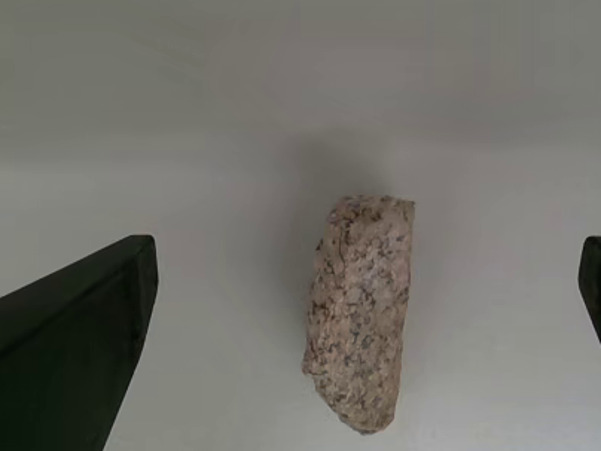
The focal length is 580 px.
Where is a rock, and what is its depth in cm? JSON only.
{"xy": [362, 267], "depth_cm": 14.2}
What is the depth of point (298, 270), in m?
0.180
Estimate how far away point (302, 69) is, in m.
0.180
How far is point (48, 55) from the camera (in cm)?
17.4
